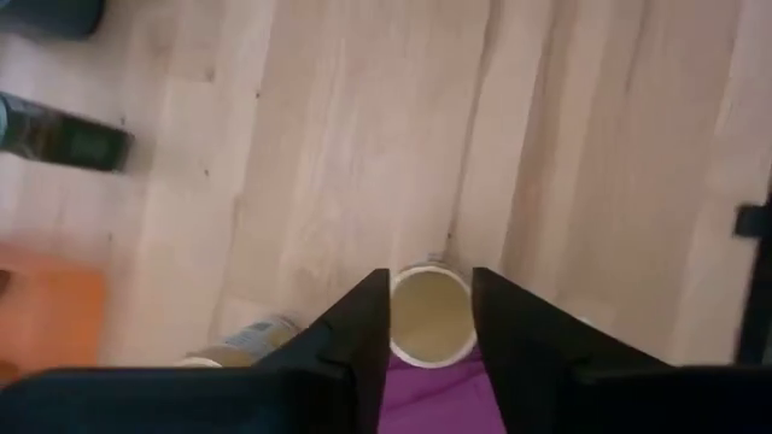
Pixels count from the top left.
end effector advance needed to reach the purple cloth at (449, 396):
0.134 metres
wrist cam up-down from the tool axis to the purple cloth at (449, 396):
0.168 metres down
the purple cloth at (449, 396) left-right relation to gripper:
right
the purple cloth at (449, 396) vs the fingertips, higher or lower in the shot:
lower
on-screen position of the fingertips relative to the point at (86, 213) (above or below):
below
